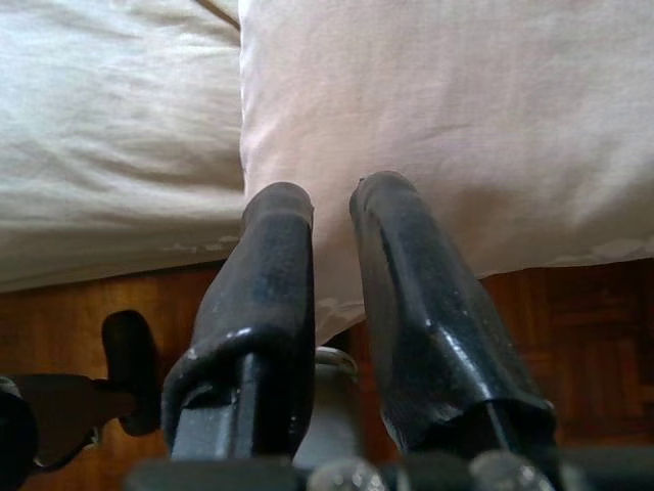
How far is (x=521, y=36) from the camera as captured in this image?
0.453 ft

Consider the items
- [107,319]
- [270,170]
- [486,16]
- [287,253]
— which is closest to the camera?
[287,253]

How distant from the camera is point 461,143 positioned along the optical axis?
14.2cm

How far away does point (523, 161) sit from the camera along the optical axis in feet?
0.466

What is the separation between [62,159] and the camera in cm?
26.3

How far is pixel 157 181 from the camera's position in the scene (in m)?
0.264

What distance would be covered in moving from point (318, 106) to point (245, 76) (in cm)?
4.3

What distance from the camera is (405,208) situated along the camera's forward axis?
75 mm

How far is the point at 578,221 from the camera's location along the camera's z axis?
0.497 feet

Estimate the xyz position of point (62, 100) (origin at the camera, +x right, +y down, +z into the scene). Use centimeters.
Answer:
(-16.8, -9.1, 26.1)

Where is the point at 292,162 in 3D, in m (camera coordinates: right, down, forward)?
(-0.012, -0.031, 0.160)

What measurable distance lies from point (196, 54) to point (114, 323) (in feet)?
1.853

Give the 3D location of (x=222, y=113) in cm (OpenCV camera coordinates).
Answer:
(-6.2, -7.9, 25.0)

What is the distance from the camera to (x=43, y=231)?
0.283 metres

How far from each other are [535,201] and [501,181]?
0.016 metres

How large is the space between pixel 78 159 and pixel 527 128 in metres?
0.261

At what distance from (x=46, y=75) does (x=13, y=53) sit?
2.7 centimetres

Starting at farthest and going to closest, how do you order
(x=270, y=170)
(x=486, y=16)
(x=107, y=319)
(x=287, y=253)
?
(x=107, y=319) > (x=270, y=170) > (x=486, y=16) > (x=287, y=253)

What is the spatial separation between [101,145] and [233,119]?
0.089 m

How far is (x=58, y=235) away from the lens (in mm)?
288

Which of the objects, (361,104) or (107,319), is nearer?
(361,104)

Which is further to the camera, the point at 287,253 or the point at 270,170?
the point at 270,170

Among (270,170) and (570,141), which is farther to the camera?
(270,170)
